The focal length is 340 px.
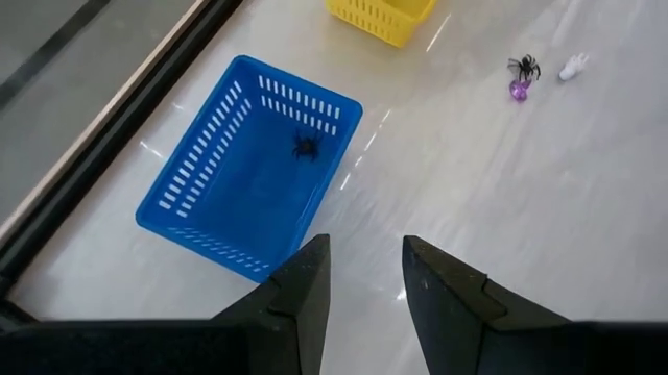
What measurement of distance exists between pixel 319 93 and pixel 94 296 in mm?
247

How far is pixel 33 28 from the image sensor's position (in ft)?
4.417

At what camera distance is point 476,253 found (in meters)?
0.294

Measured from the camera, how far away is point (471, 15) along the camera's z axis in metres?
0.362

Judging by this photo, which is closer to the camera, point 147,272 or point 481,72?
point 147,272

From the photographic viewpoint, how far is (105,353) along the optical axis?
0.117 feet

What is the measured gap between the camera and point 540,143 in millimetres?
323

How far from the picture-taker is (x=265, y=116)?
316 millimetres

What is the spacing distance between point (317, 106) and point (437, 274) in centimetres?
22.8

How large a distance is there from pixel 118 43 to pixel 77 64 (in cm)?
17.1

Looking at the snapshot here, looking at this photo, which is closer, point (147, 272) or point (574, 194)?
point (147, 272)

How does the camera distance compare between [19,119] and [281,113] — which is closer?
[281,113]

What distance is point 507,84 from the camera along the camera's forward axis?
1.115 feet

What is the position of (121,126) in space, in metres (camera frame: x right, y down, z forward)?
(-0.190, -0.057, 0.295)

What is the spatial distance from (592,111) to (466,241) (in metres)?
0.191

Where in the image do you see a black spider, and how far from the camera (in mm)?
(305, 144), 308 mm

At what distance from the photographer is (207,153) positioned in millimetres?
277

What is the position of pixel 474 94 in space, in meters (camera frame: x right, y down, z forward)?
(0.137, -0.097, 0.336)

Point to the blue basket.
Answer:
(252, 168)
